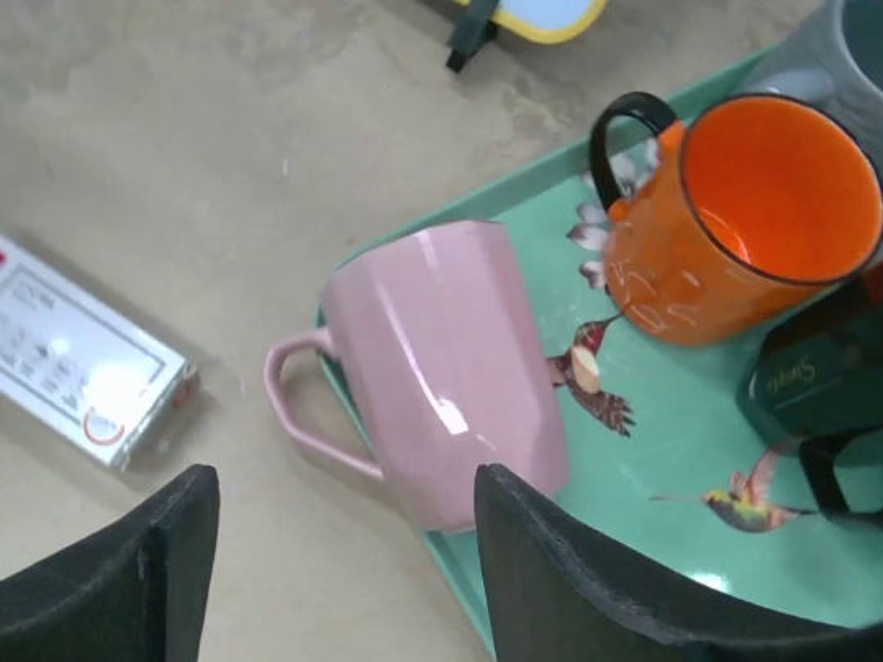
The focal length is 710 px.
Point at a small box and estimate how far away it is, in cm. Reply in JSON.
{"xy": [25, 328], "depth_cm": 29.7}
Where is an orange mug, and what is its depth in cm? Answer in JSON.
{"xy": [747, 228], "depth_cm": 34.0}
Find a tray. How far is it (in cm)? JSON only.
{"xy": [816, 569], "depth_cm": 33.5}
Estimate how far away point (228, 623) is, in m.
0.309
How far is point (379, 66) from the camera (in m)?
0.386
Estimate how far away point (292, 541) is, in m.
0.320
